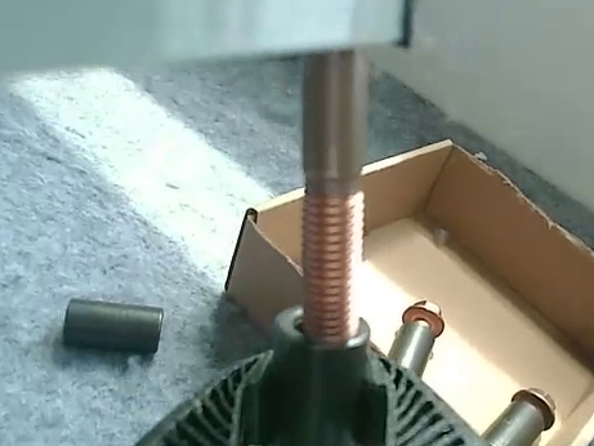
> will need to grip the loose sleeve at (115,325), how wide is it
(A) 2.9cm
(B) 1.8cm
B
